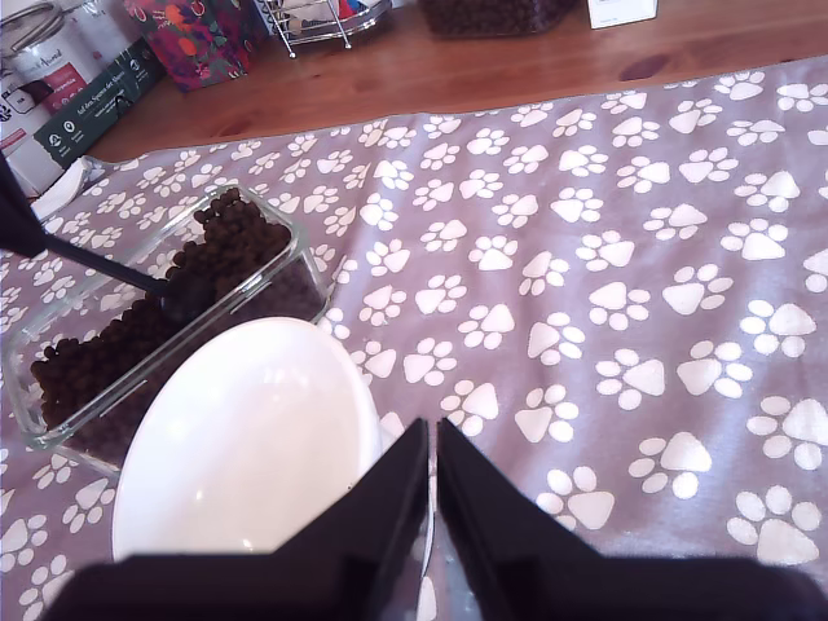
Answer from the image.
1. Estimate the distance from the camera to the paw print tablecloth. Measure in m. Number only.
0.313
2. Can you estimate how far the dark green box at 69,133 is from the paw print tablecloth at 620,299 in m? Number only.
0.683
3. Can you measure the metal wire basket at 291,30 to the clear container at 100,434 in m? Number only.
0.546
